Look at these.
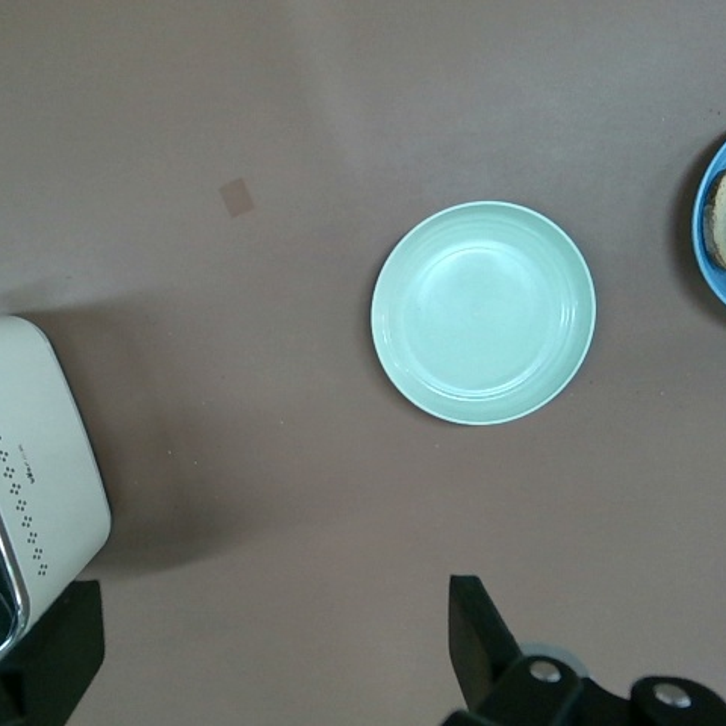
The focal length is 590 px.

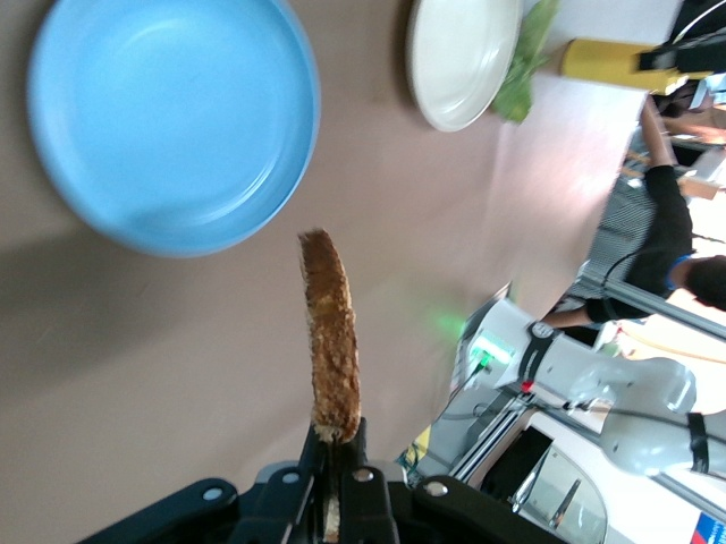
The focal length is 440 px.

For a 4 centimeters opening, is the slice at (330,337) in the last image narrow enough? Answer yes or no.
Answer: yes
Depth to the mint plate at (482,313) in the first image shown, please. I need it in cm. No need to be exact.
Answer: 54
